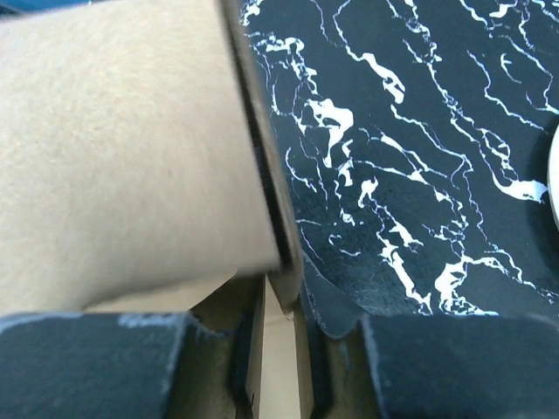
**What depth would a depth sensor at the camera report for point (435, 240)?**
22 cm

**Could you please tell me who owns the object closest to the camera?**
Sorry, I can't tell from the photo.

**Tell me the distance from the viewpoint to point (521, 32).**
26 cm

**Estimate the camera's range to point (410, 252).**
22 cm

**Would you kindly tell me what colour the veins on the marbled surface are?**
The veins are white.

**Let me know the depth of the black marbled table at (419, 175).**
24 cm

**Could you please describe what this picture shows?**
A close-up view from a gripper shows a blurry, pale, flat-sided object near its dark fingers, with a marble-patterned surface behind it and the edge of a white object at the right.

